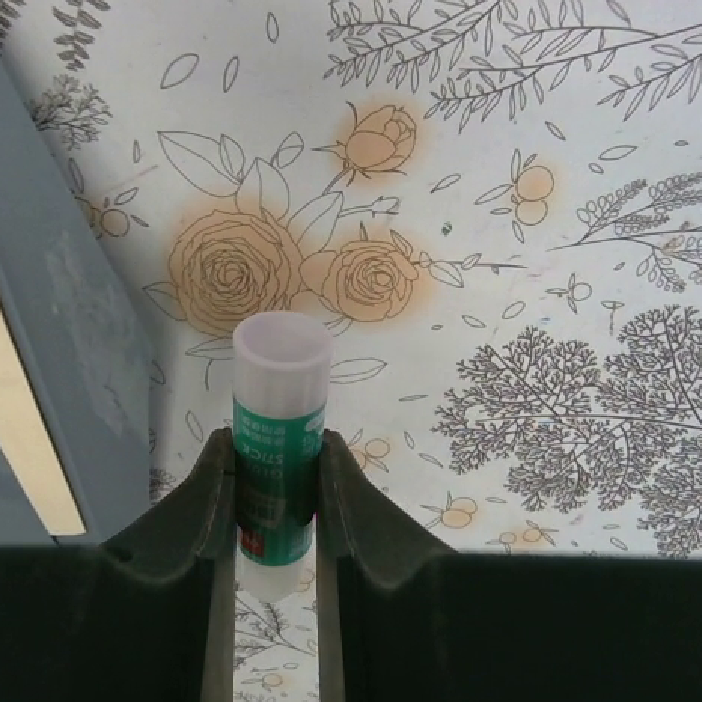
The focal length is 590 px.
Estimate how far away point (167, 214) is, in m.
0.171
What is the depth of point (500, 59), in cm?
14.8
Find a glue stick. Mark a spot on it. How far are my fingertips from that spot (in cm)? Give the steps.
Where the fingertips would meet: at (282, 444), depth ~ 14.9 cm
Glue stick: at (282, 347), depth ~ 11.1 cm
Forward = object depth - fingertip depth = 11.1 - 14.9 = -3.8 cm
Right of the fingertips ~ 0.0 cm
Down from the fingertips ~ -2.3 cm
Straight-line distance = sqrt(forward**2 + right**2 + down**2) = sqrt((-3.8)**2 + 0.0**2 + (-2.3)**2) = 4.4 cm
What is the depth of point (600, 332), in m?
0.182
